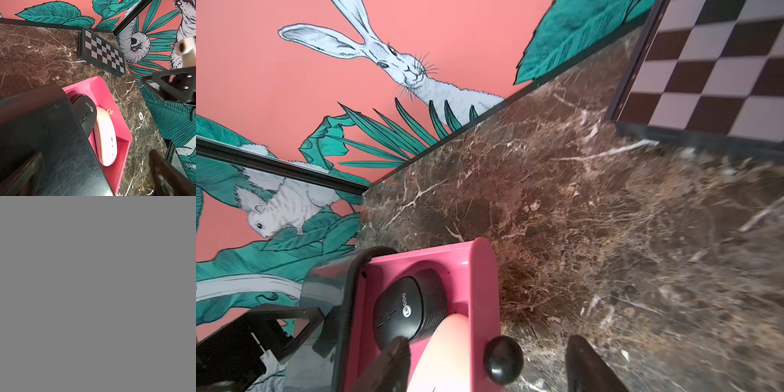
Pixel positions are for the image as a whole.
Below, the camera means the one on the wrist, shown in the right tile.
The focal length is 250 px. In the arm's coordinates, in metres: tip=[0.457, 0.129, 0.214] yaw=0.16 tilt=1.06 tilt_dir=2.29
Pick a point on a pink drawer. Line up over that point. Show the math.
Pink drawer: pixel (479, 270)
Going straight down, the gripper lands at: (633, 326)
Error right in the image ≈ -0.073 m
Error up in the image ≈ 0.041 m
Image right, in the arm's axes = (cos(yaw), sin(yaw)) = (cos(0.16), sin(0.16)) = (0.987, 0.159)
Image up, in the arm's axes = (-sin(yaw), cos(yaw)) = (-0.159, 0.987)
Move = error right · image right + error up · image up = -0.073 · (0.987, 0.159) + 0.041 · (-0.159, 0.987) = (-0.079, 0.029) m
Target = tip + move = (0.457, 0.129) + (-0.079, 0.029) = (0.378, 0.158) m
Distance to move = √((-0.079)² + 0.029²) = 0.084 m
Already lined up (within 0.02 m)? 0.084 ≥ 0.02, so no
